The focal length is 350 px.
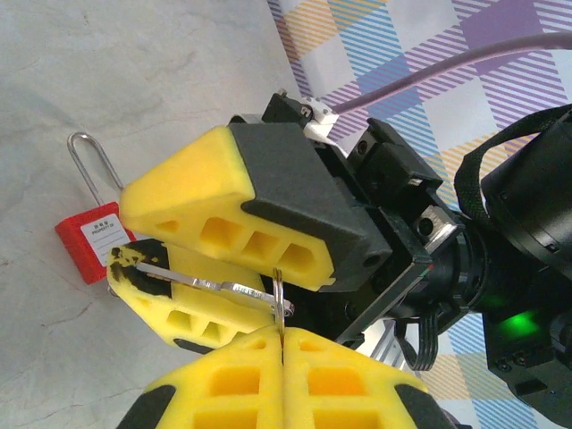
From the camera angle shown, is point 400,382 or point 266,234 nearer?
point 400,382

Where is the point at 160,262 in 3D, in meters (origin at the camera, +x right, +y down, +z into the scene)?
(-0.042, 0.016, 0.122)

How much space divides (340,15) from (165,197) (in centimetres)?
64.9

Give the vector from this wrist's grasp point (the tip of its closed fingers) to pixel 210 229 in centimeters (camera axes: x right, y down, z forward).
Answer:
(-2.1, -3.1, 0.6)

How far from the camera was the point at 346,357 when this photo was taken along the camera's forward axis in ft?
0.24

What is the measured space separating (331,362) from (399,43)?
62.8 cm

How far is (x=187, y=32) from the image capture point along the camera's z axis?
0.40 metres

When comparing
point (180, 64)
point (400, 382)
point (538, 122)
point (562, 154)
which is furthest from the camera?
point (180, 64)

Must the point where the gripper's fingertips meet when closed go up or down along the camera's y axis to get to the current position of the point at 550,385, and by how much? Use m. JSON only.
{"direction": "down", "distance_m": 0.045}

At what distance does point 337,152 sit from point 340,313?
0.06m

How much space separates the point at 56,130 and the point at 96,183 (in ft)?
0.15

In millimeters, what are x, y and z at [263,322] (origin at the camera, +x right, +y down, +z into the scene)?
(-6, 37, 123)

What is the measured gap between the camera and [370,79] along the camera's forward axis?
615 mm

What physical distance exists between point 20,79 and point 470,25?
0.58m

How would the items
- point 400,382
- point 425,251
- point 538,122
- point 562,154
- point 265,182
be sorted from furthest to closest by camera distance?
point 538,122 > point 562,154 > point 425,251 > point 265,182 > point 400,382

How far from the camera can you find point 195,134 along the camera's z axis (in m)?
0.36

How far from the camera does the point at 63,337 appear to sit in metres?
0.22

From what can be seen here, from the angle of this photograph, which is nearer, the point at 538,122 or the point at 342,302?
the point at 342,302

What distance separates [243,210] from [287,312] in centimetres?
5.9

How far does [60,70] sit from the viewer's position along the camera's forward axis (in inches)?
10.48

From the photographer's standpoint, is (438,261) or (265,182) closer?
(265,182)

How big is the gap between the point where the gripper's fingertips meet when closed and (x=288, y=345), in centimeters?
1.5

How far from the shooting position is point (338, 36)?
24.79 inches

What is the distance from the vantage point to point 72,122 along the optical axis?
0.862 feet

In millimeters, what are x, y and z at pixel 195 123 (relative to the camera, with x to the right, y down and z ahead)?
(-90, -97, 369)

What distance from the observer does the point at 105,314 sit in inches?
9.52

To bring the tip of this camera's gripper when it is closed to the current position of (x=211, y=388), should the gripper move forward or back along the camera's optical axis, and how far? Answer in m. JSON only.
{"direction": "back", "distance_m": 0.025}
